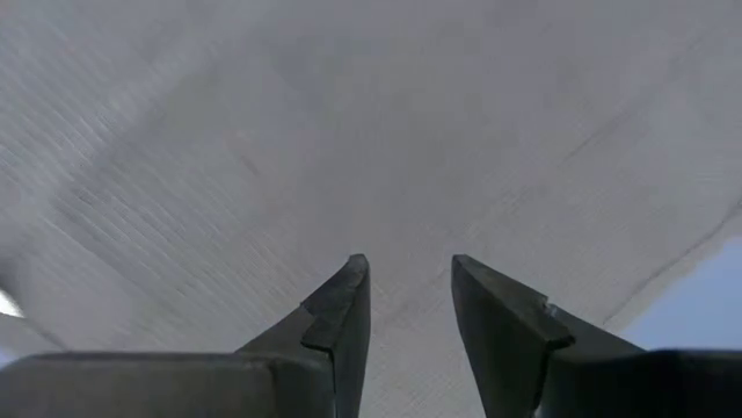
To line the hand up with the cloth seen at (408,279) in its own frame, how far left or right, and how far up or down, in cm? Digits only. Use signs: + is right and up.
0.5, -3.0
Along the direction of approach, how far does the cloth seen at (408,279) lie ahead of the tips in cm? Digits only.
5.1
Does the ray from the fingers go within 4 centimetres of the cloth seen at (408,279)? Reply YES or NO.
YES
